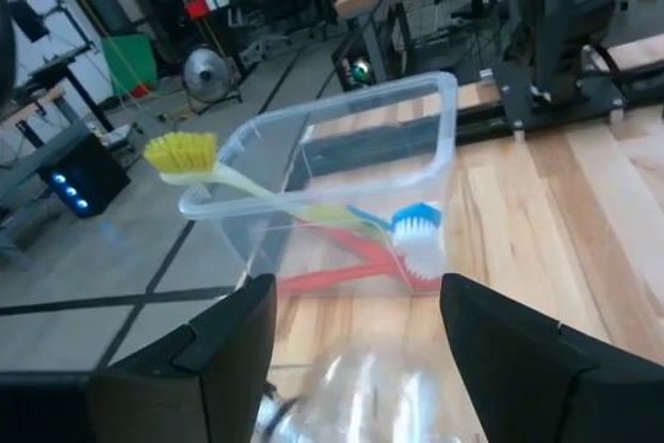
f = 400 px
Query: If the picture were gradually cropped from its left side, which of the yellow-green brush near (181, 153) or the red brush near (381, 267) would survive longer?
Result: The red brush.
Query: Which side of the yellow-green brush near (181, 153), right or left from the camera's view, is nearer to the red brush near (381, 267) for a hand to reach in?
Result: Right.
